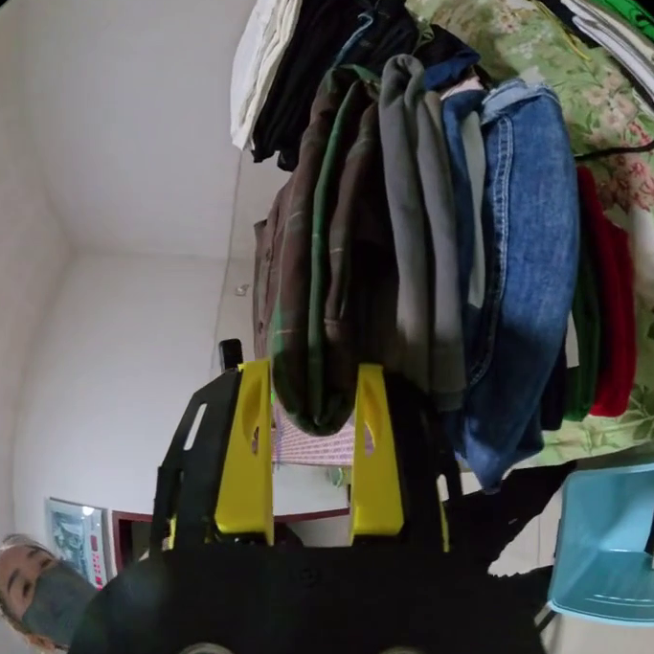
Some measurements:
From the viewpoint of this photo, the spot at pixel (244,295) is 7 feet away.
From where the picture was taken, the spot at pixel (102,320) is about 6 feet away.
Seen from the camera, the spot at pixel (244,291) lies at a depth of 7 feet.
Of the spot at pixel (101,506) and the spot at pixel (504,428), the lower depth value goes to the spot at pixel (504,428).
